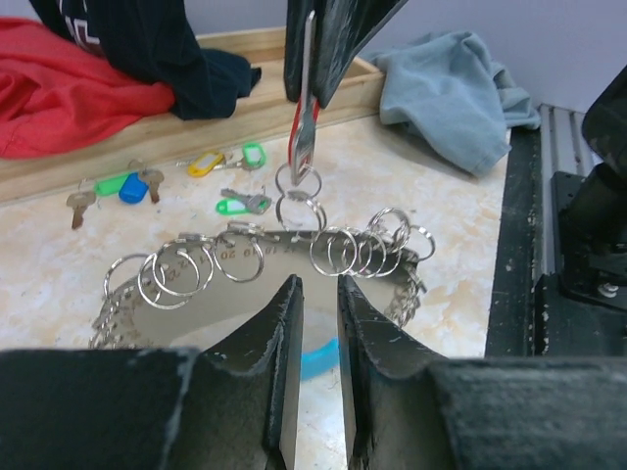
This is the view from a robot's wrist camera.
To shove the red cloth at pixel (66, 100) toward the middle of the image, which side of it do you press on, right or left?
A) right
B) left
B) left
If the dark garment at pixel (144, 36) gets towed away from the middle of the image, which side goes last, left or right?
A) right
B) left
A) right
